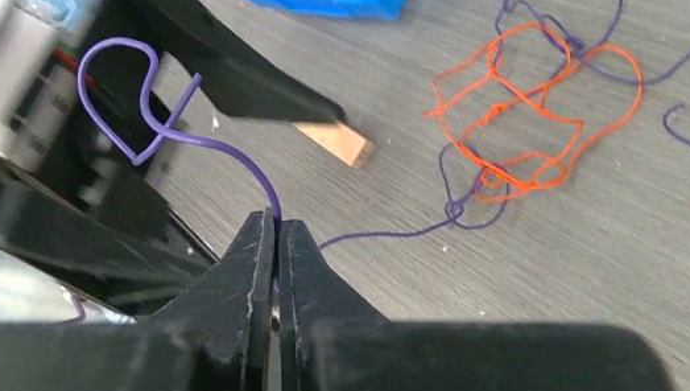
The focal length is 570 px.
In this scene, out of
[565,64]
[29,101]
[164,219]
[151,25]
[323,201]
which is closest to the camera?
[29,101]

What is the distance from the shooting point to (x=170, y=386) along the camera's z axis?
3.4cm

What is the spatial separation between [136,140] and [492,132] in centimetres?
25.3

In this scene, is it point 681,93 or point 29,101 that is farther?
point 681,93

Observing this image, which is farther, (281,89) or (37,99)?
(281,89)

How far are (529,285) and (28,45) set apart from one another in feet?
1.050

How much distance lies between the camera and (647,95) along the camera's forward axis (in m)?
0.365

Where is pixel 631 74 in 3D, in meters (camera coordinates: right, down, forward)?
(0.178, -0.076, 0.371)

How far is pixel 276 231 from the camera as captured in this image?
0.418ft

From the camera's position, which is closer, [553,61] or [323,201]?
[553,61]

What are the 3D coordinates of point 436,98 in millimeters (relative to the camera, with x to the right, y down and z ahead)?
(68, -74, 439)

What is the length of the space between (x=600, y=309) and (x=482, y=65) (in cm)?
18.3

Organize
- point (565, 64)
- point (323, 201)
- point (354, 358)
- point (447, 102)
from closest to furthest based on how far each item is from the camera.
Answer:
point (354, 358) → point (565, 64) → point (447, 102) → point (323, 201)

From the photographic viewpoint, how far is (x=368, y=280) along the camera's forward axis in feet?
1.457

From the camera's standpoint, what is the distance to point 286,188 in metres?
0.500

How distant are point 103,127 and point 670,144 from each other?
31.9cm

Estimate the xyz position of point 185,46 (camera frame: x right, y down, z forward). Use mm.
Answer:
(-75, -70, 259)

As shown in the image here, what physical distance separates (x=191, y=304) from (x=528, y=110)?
0.358 m

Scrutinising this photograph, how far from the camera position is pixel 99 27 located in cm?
22.8

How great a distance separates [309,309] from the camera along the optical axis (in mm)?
83

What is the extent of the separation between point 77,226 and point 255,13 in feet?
1.312

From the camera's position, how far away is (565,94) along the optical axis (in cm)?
39.0

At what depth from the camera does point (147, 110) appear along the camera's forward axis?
0.256 metres
